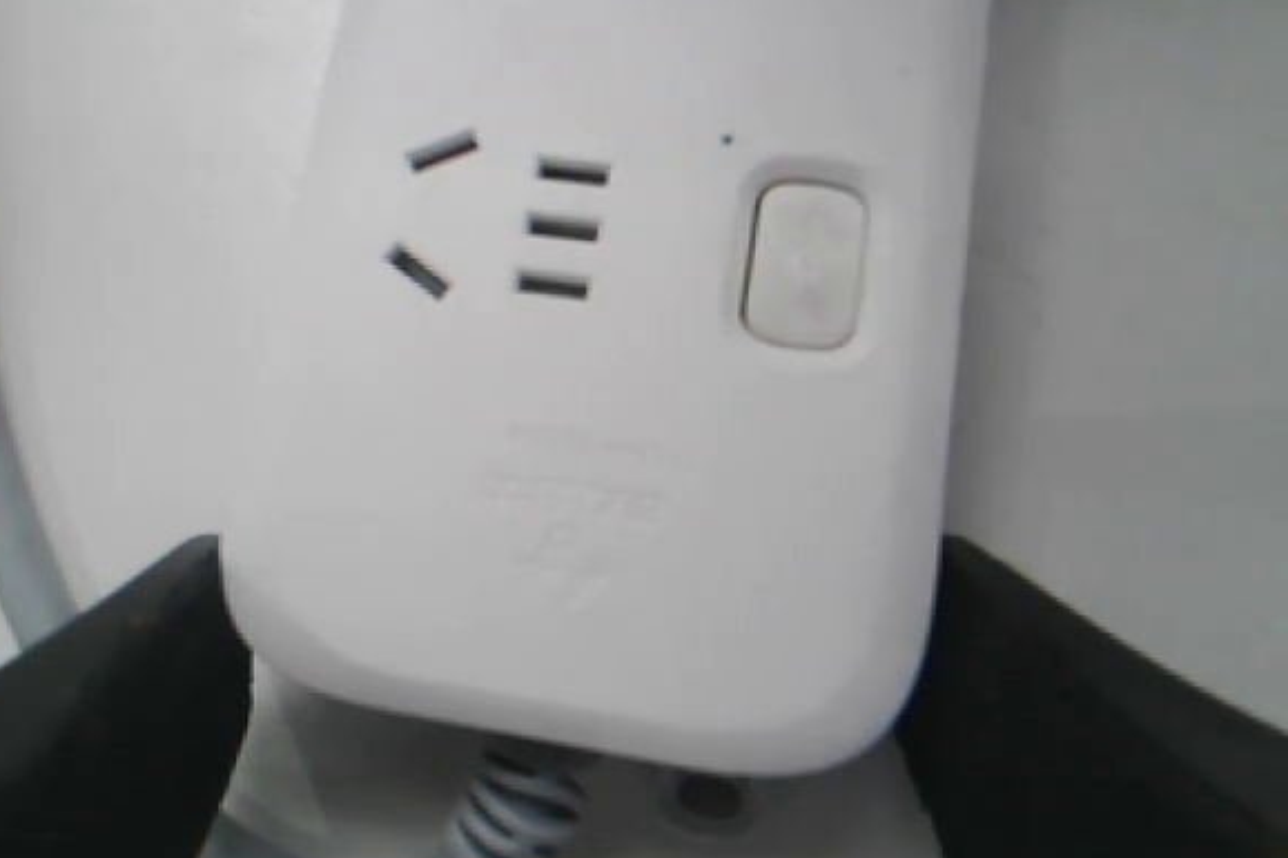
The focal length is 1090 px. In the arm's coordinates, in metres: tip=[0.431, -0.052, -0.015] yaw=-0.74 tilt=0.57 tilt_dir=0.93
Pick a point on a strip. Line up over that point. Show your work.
Strip: at (600, 464)
Spot straight below the gripper: (586, 662)
Offset right in the image ≈ 0.002 m
Offset up in the image ≈ 0.018 m
Image right, in the arm's axes = (cos(yaw), sin(yaw)) = (cos(-0.74), sin(-0.74)) = (0.738, -0.674)
Image up, in the arm's axes = (-sin(yaw), cos(yaw)) = (0.674, 0.738)
Move = offset right · image right + offset up · image up = 0.002 · (0.738, -0.674) + 0.018 · (0.674, 0.738) = (0.014, 0.012) m
New position = tip + move = (0.431, -0.052) + (0.014, 0.012) = (0.445, -0.040) m
Distance to move = √(0.014² + 0.012²) = 0.018 m
Lined up before the move (within 0.02 m)? 0.018 < 0.02, so yes
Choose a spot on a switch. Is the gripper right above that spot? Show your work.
Switch: at (803, 261)
Spot straight below the gripper: (586, 662)
Offset right in the image ≈ 0.021 m
Offset up in the image ≈ 0.037 m
Image right, in the arm's axes = (cos(yaw), sin(yaw)) = (cos(-0.74), sin(-0.74)) = (0.738, -0.674)
Image up, in the arm's axes = (-sin(yaw), cos(yaw)) = (0.674, 0.738)
Move = offset right · image right + offset up · image up = 0.021 · (0.738, -0.674) + 0.037 · (0.674, 0.738) = (0.040, 0.013) m
New position = tip + move = (0.431, -0.052) + (0.040, 0.013) = (0.471, -0.039) m
Distance to move = √(0.040² + 0.013²) = 0.042 m
Lined up (within 0.02 m)? 0.042 ≥ 0.02, so no
